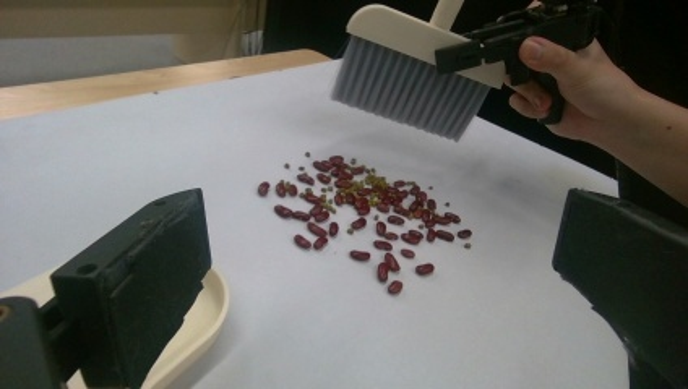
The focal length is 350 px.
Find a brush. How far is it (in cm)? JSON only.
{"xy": [390, 85], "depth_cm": 34.7}
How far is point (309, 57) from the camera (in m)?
0.685
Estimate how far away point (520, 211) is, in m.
0.382
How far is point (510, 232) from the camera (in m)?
0.348
